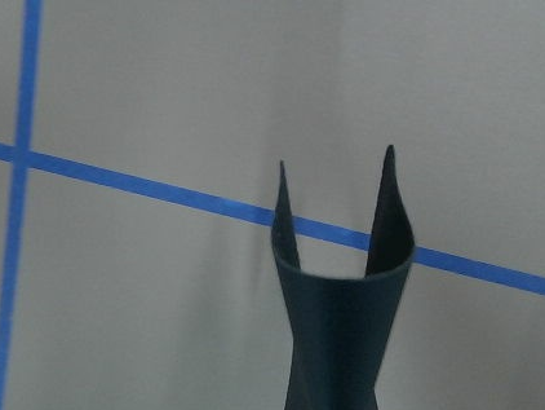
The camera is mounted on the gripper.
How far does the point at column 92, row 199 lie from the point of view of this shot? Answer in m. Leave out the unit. 0.354
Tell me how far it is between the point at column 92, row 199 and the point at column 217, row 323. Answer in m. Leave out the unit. 0.105
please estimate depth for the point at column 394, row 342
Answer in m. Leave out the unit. 0.350
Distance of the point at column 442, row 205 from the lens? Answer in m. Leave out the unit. 0.327
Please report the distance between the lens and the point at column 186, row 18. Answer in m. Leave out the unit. 0.320
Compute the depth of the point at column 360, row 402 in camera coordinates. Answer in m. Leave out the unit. 0.131
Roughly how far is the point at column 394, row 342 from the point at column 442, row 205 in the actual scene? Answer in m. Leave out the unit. 0.086
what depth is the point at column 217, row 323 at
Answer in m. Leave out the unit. 0.363
